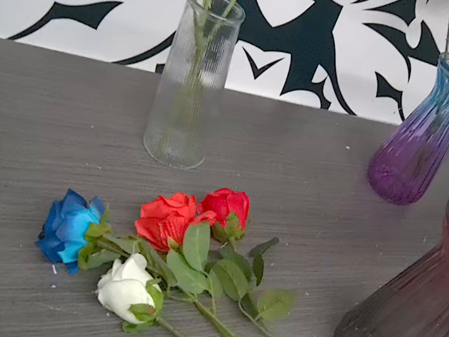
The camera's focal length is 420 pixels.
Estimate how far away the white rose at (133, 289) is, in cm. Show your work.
True span: about 5.1 cm
Endpoints: (108, 270), (154, 305)
Span in the image = sqrt((154 - 108)^2 + (305 - 270)^2) = 58 px
Distance from the camera = focal length * true span / span in the image = 420 * 5.1 / 58 = 36.9 cm
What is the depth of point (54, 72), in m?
0.607
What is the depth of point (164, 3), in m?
0.672
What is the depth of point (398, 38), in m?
0.841
